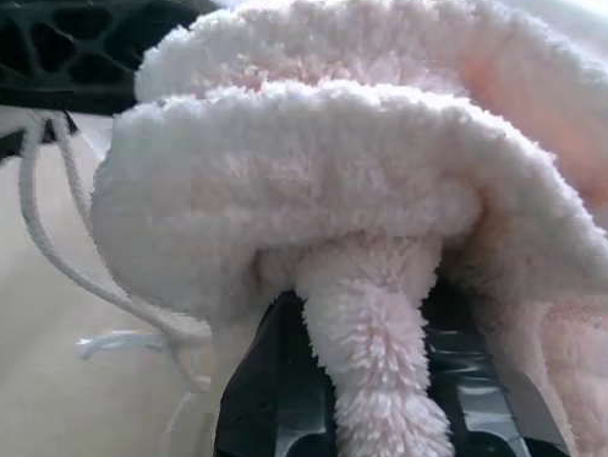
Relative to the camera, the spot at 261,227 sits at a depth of 62 mm.
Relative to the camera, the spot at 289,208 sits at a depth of 61 mm.
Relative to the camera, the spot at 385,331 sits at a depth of 57 mm.
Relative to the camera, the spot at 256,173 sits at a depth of 60 mm.
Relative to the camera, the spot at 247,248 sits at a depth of 64 mm.
